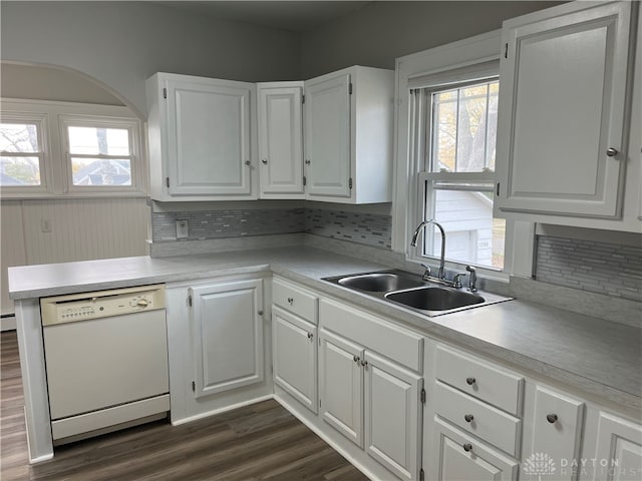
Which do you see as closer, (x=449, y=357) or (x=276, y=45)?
(x=449, y=357)

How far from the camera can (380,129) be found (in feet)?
8.96

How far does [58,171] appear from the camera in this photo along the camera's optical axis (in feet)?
14.5

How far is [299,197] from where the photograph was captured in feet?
10.4

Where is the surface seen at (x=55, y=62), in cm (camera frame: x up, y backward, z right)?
(105, -279, -157)

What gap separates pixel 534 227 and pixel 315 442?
5.23ft

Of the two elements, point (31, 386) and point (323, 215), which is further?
point (323, 215)

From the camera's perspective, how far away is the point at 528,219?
1.74 meters

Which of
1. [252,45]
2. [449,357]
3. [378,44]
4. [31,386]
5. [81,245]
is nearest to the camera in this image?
[449,357]

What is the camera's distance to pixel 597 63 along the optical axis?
1484 millimetres

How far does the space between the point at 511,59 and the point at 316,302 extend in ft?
4.79

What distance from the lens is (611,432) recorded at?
1.30m

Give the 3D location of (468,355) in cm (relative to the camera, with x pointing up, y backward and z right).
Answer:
(-41, -170, 53)

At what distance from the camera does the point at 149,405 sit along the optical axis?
8.82 feet

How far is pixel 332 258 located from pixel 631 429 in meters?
2.09

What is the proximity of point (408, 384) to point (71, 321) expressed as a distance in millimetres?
1705

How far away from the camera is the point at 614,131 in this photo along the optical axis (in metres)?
1.46

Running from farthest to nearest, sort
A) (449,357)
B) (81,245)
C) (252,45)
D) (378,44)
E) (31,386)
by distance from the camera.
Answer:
(81,245), (252,45), (378,44), (31,386), (449,357)

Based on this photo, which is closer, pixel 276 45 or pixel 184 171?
pixel 184 171

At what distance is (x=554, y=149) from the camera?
5.33 ft

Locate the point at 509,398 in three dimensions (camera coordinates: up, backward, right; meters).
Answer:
(-0.52, -1.56, 0.62)

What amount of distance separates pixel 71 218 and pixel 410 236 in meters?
3.38

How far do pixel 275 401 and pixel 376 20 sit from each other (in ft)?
8.14
